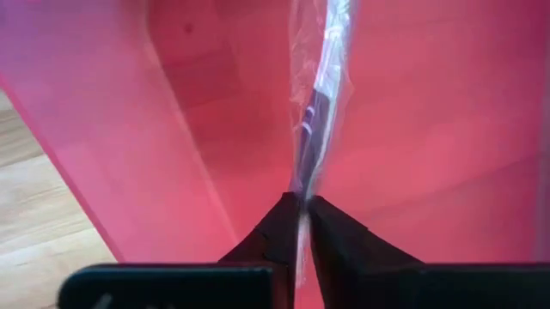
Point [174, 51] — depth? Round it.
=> About 4 in.
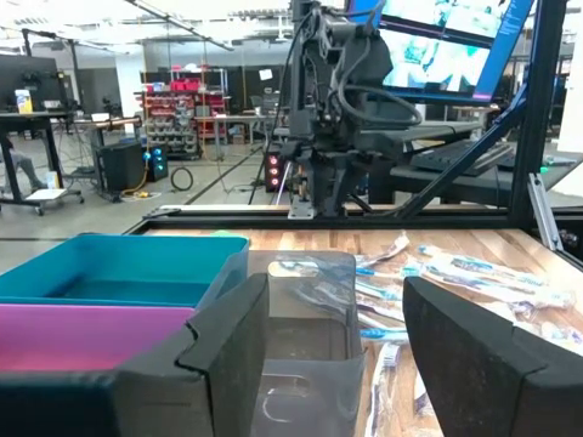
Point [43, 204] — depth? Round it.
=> About 125 in.
